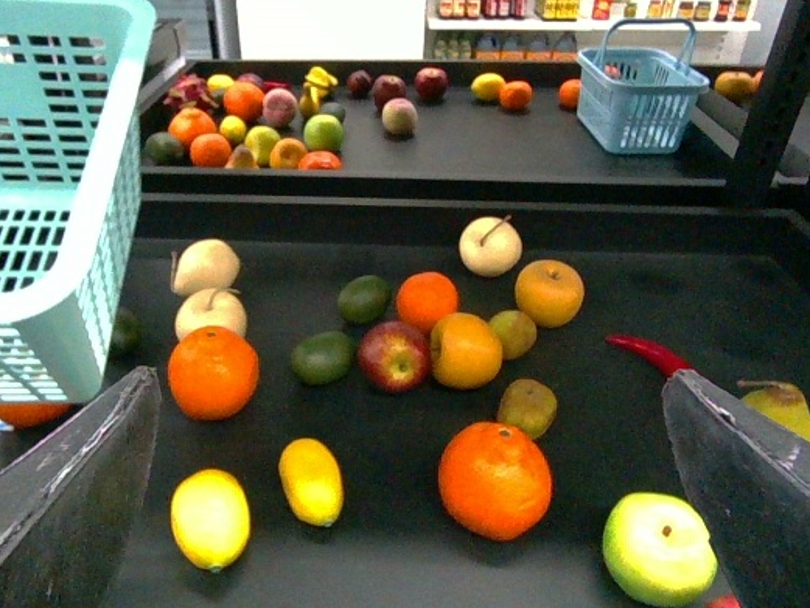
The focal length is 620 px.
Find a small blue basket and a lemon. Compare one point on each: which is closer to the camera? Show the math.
Small blue basket: pixel (639, 98), depth: about 134.3 cm
Lemon: pixel (209, 517), depth: about 52.0 cm
Depths: 52.0 < 134.3
Answer: lemon
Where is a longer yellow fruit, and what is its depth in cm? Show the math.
Location: (311, 479)
Edges: (301, 439), (323, 526)
Size in pixels = sqrt((323 - 301)^2 + (526 - 439)^2) = 90 px
Actual size: about 8.4 cm
Depth = focal length * actual size / size in pixels = 620 * 8.4 / 90 = 57.9 cm
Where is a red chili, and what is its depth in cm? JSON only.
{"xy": [649, 352], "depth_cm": 75.8}
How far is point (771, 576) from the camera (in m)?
0.08
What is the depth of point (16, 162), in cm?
55.7
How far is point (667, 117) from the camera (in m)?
1.36
